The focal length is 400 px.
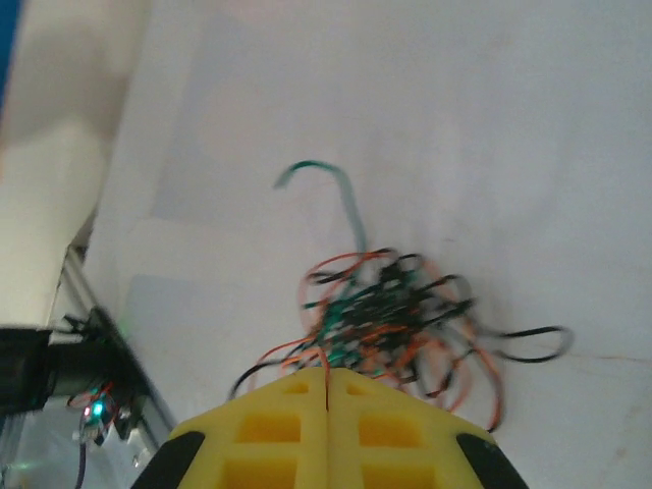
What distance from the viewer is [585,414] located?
156 mm

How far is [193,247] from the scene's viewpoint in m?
0.39

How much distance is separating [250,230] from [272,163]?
58 mm

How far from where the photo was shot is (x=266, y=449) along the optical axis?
6.0cm

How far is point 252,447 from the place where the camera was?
60mm

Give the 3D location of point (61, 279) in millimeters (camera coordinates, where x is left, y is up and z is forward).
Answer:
(468, -63, 709)

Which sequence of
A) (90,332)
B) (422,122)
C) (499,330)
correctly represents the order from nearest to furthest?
(499,330) → (422,122) → (90,332)

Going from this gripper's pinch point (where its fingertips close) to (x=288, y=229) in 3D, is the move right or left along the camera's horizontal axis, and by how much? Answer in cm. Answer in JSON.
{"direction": "left", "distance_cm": 2.7}

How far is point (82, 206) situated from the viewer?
2.280 ft

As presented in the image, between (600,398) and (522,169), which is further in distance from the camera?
(522,169)

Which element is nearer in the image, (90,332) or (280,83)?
(280,83)

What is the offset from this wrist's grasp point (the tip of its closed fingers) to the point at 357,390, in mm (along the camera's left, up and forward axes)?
(-5, 4, -14)

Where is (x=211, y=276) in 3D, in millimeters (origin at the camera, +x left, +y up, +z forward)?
(101, -29, 361)

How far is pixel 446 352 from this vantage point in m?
0.20

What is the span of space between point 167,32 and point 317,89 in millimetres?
343

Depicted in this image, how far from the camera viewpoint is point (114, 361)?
0.47 meters

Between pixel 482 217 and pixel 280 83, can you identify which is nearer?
pixel 482 217

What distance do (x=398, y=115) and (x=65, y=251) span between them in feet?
2.26

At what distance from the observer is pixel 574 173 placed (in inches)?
6.71

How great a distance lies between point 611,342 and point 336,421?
0.14 metres

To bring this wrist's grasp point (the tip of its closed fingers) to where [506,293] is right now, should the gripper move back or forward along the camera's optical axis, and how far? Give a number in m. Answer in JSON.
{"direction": "forward", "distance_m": 0.089}

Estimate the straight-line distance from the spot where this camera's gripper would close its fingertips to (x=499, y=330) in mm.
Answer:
119

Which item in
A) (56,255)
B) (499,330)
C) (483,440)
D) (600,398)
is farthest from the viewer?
(56,255)

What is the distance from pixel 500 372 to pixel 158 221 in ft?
1.29

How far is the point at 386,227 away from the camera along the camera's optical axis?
0.771 feet

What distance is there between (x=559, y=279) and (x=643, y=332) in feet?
0.11

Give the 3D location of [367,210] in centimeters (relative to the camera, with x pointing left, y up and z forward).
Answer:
(-2.7, 2.1, 24.7)
